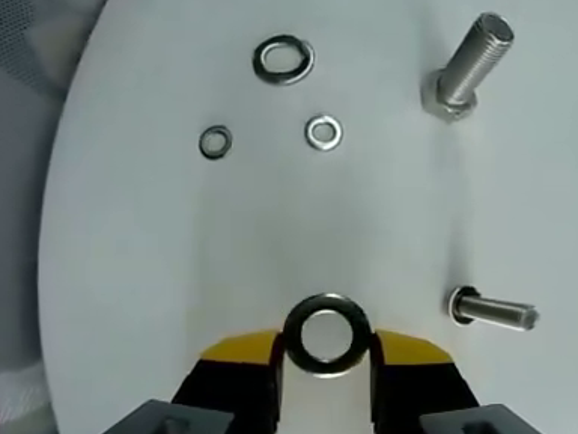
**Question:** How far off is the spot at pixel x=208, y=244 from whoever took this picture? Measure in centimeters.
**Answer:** It's roughly 15.4 cm from the lens.

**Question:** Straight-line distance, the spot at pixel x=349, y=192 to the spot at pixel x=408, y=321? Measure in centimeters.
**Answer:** Looks like 7.0 cm.

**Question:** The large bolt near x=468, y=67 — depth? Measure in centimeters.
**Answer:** Looks like 11.5 cm.

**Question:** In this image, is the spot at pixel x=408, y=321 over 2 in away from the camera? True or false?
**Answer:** True

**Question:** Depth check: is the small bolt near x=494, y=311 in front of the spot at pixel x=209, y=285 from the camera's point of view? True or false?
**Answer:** True

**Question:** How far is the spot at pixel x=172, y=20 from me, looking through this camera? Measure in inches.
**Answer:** Depth: 7.1 in.

